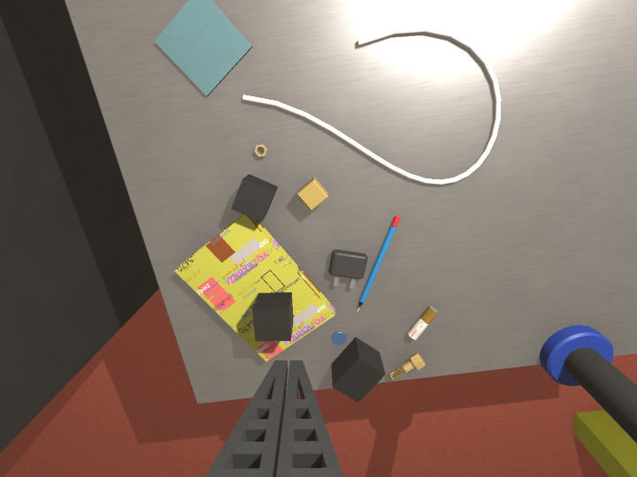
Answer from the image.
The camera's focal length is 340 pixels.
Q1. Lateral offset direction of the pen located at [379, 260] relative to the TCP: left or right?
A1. right

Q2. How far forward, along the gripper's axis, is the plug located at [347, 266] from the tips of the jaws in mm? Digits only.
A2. 286

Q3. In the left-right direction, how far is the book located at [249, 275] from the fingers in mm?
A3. 75 left

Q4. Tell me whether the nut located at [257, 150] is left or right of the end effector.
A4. left

